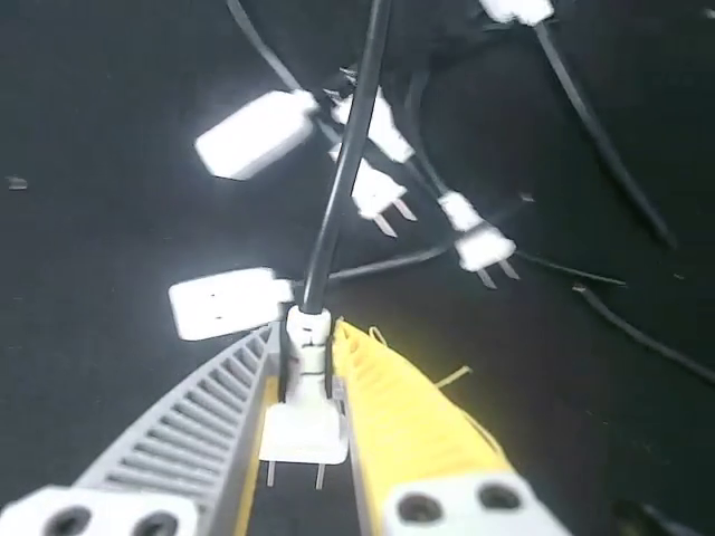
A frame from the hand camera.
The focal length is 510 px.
Query: I'd like to know which is nearer the camera: the spot at (320, 256) or the spot at (24, 211).
Result: spot at (320, 256)
Query: I'd like to know which is nearer the camera: the spot at (191, 233) or the spot at (636, 152).
Result: spot at (636, 152)
Query: I want to know how far the spot at (162, 283) is from the camera. [inches]
Result: 11
Query: How far does the camera sit from the spot at (434, 232)? [inches]
Result: 10
Query: Depth reading at the spot at (240, 91)? [inches]
Result: 11
